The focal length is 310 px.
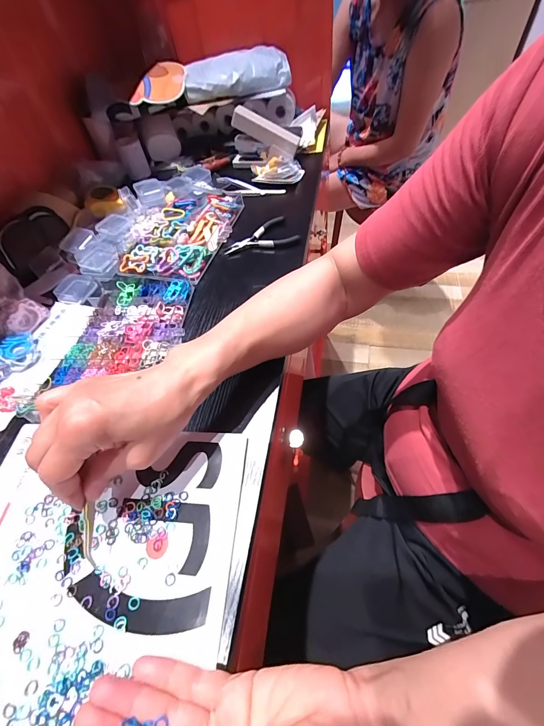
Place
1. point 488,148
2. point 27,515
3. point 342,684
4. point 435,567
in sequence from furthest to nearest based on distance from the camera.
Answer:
point 435,567 > point 27,515 > point 488,148 > point 342,684

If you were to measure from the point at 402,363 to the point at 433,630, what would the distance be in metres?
0.935

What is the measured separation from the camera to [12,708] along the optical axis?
20.4 cm

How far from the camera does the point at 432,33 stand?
680 millimetres

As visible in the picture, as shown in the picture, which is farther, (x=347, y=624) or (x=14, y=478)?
(x=347, y=624)

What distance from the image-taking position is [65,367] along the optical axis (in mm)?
362

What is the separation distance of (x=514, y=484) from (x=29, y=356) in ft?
1.669

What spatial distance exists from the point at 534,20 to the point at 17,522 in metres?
2.245

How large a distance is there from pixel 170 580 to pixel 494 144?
15.31 inches

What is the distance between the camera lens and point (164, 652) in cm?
21.2

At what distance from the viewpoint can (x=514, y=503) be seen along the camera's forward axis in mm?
233

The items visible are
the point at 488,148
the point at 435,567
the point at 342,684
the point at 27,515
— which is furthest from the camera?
the point at 435,567

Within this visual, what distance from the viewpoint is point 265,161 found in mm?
593

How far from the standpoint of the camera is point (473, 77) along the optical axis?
4.375 ft

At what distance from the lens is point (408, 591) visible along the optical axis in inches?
15.86

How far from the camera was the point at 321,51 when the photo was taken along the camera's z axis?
0.756m

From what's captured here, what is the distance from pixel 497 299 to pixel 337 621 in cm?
43.8

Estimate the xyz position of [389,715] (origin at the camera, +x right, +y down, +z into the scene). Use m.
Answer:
(0.065, 0.194, 0.170)

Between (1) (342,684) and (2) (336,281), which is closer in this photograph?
(1) (342,684)

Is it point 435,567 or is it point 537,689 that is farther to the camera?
point 435,567

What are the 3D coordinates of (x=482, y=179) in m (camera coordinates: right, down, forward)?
(0.153, -0.133, 0.224)

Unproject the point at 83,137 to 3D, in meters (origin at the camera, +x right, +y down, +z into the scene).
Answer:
(-0.363, -0.433, 0.593)

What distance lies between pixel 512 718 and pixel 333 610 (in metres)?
0.280
